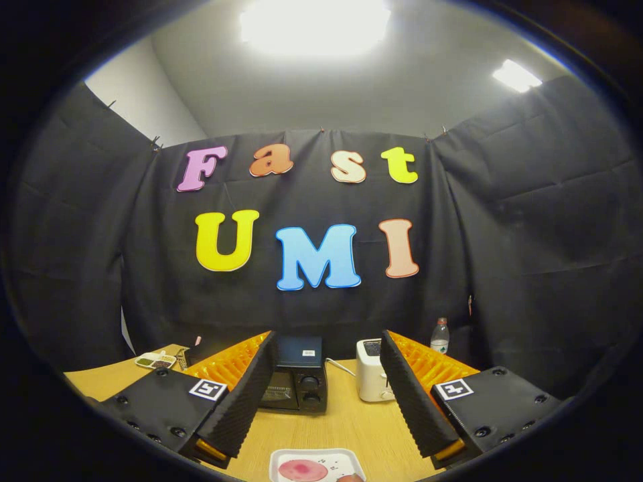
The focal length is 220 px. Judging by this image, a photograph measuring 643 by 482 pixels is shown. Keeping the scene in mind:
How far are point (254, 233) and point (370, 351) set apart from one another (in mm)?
721

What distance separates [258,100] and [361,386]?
2983 millimetres

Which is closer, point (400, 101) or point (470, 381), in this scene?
point (470, 381)

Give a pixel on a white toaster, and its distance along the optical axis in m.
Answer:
(372, 378), 0.397 m

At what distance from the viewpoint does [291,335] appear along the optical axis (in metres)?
0.813

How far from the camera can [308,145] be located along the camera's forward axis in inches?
44.69

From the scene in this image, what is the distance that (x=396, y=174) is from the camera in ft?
3.507

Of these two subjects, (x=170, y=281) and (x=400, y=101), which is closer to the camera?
(x=170, y=281)

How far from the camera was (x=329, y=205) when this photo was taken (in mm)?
1004

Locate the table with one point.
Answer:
(342, 422)

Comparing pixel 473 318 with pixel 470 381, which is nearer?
pixel 470 381

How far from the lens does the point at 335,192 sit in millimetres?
1028

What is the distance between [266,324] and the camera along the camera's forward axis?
826 millimetres

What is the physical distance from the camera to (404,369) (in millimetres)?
86

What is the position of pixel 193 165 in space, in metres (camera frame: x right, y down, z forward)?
(-0.790, -0.540, 1.107)

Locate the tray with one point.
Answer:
[317,458]

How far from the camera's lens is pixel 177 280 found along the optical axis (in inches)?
34.00

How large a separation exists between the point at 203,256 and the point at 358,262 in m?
0.700

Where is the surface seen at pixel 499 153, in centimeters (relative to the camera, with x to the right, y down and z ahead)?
(71.3, -42.3, 59.8)

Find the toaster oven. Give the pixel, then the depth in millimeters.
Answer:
(296, 374), 360 millimeters

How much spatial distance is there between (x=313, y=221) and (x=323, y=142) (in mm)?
587
